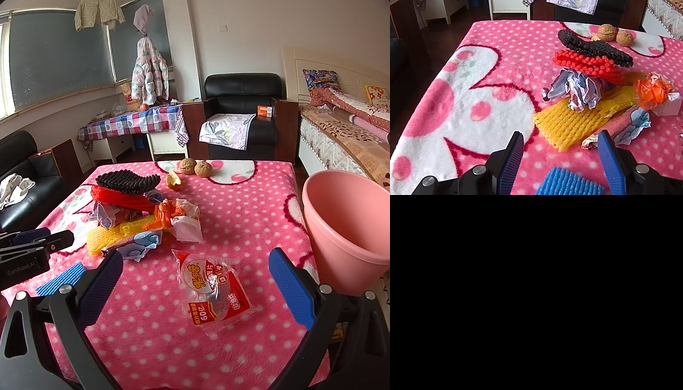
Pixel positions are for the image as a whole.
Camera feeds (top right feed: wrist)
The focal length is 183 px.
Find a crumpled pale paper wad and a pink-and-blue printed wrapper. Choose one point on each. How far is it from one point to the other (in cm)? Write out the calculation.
Crumpled pale paper wad: pixel (578, 88), depth ≈ 18.7 cm
Pink-and-blue printed wrapper: pixel (625, 127), depth ≈ 18.4 cm
Difference in the image plane ≈ 6.6 cm
Depth difference = 18.7 - 18.4 = 0.3 cm
Straight-line distance = √(difference in the image plane² + depth difference²) = √(6.6² + 0.3²) = 6.6 cm
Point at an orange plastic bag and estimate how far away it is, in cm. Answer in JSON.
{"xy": [653, 89], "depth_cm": 19.8}
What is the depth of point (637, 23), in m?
1.359
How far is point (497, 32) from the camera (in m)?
0.357
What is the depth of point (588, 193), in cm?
14.3
